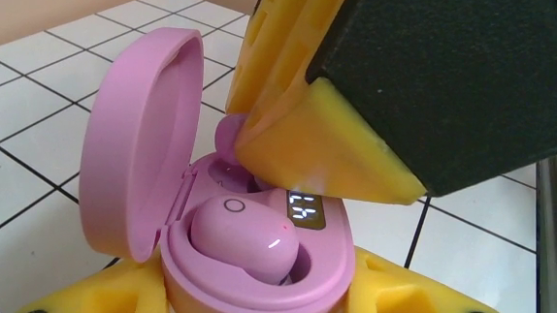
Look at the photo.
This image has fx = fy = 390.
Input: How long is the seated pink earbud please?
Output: 21 mm.
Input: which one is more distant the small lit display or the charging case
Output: The small lit display.
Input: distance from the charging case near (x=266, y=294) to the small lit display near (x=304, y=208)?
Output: 27 mm.
